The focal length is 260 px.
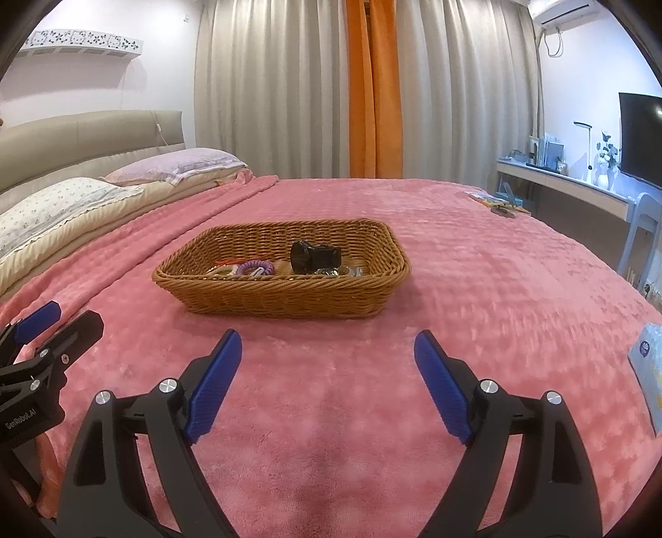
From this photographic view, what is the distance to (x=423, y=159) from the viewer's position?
5.896 feet

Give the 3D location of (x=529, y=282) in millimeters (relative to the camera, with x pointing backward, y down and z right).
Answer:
(-303, 21, 307)

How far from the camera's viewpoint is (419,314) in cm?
26.4

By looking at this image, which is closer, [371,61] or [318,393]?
[318,393]

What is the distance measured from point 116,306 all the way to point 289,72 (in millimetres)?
2086

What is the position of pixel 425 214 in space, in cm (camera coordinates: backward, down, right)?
(-63.3, -14.3, 25.2)

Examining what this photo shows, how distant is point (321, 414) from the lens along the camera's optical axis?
6.39 inches

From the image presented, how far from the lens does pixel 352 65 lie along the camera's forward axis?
151.4 centimetres

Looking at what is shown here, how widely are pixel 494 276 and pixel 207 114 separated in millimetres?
2444

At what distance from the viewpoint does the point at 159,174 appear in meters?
0.755

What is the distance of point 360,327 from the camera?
0.251 meters

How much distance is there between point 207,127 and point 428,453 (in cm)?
251.1

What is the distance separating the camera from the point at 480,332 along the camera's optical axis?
0.741ft

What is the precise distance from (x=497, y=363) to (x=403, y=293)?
0.146 meters

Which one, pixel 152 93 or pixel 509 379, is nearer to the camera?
pixel 509 379

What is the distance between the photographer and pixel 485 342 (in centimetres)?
21.3

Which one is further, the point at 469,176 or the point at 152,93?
the point at 469,176
